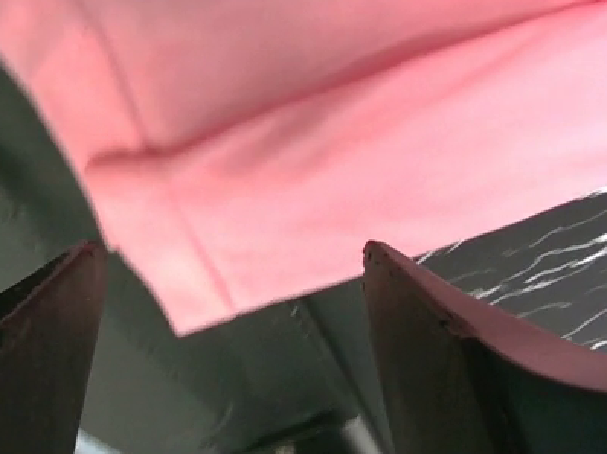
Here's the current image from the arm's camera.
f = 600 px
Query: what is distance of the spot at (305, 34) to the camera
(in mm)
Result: 152
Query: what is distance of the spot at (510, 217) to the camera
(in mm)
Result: 241
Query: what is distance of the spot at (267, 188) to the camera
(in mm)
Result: 182
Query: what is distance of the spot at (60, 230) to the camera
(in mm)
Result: 181
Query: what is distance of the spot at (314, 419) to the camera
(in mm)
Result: 349
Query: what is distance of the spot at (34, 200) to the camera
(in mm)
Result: 168
